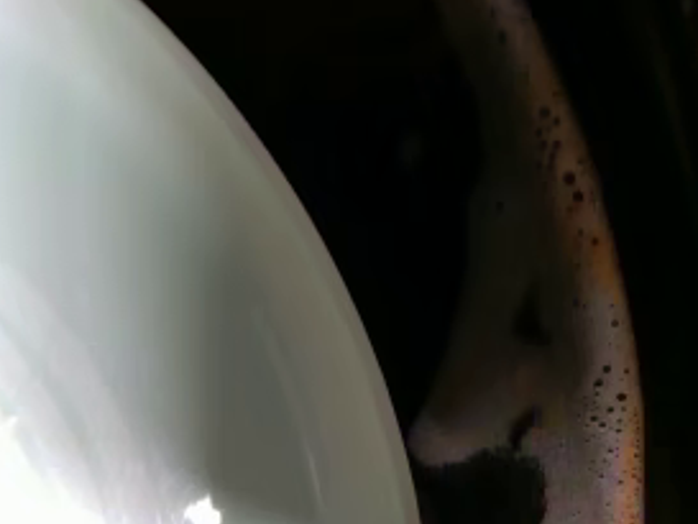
From the camera's point of view, is the point at (90,346) more than 7.6 cm away?
(A) Yes (B) No
(A)
From the camera's point of view, is the point at (494,359) more than 6 cm away?
(A) No (B) Yes
(B)
From the camera's point of view, is the point at (517,359) more than 6 cm away?
(A) No (B) Yes
(B)
